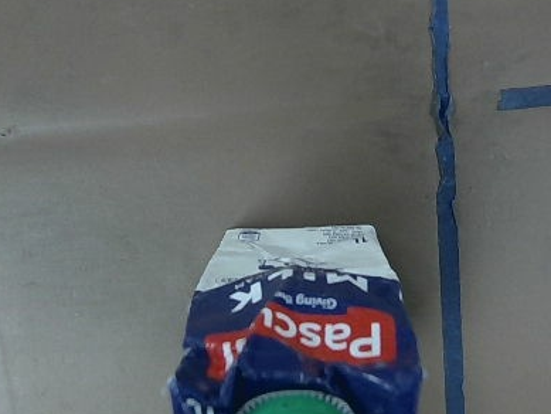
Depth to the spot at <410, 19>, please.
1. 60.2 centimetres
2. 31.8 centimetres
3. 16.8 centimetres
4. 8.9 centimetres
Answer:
2.
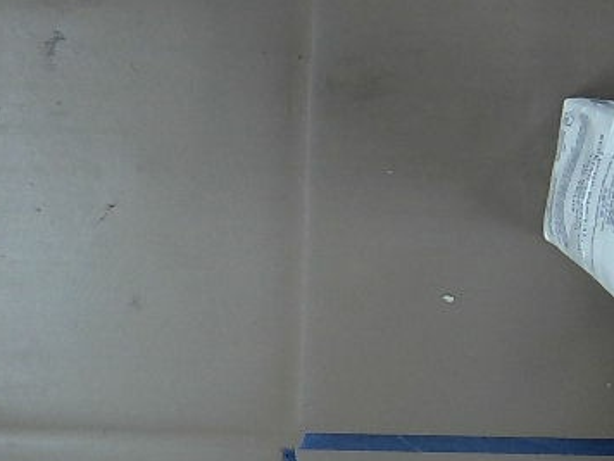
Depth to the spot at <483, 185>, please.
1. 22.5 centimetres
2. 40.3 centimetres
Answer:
2.
